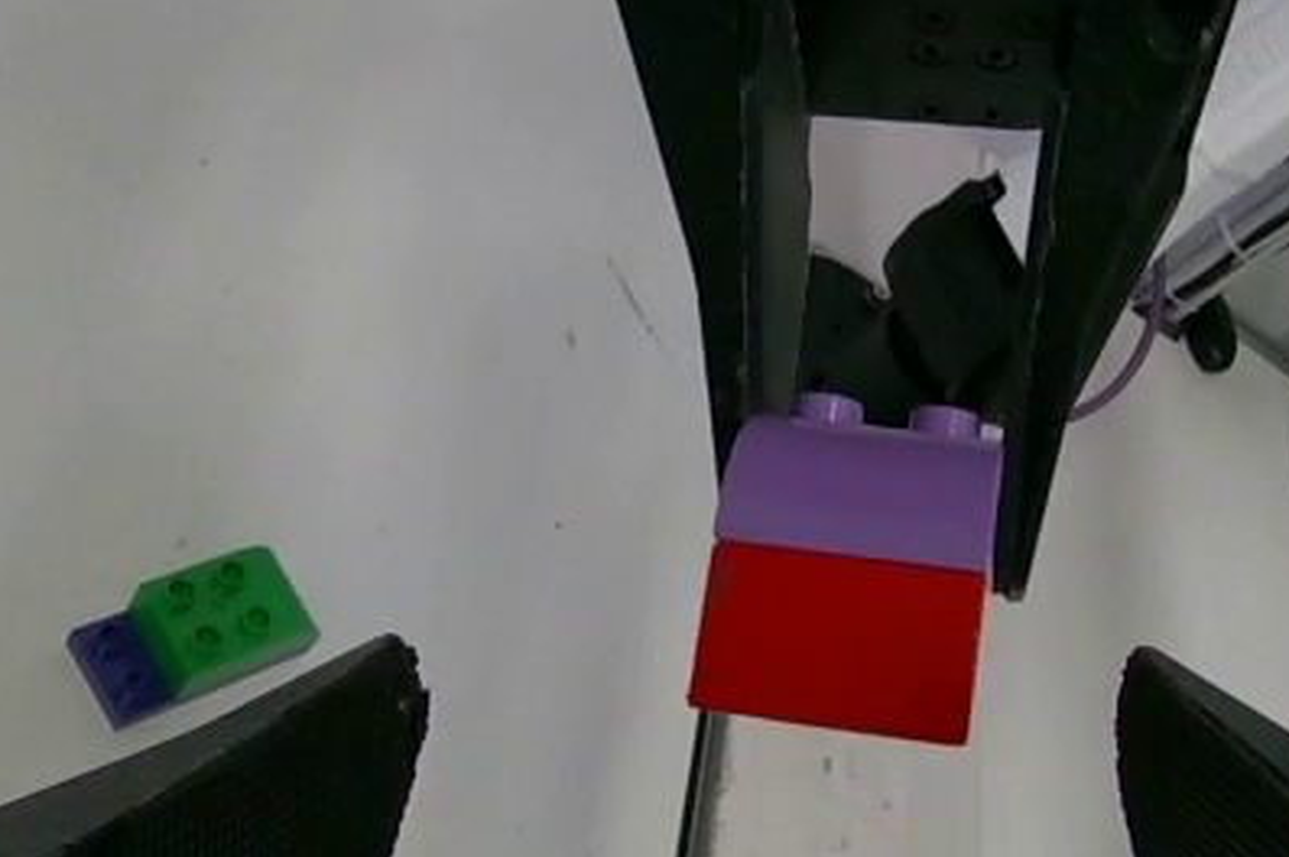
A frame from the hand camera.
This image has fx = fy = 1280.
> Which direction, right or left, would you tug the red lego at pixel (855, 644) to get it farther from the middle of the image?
right
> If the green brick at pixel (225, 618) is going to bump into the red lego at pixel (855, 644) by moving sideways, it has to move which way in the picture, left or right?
right
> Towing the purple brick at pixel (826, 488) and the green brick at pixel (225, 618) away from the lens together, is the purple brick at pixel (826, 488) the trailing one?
yes
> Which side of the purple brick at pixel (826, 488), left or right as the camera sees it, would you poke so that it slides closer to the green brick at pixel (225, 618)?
right
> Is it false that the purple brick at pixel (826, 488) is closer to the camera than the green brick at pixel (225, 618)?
no
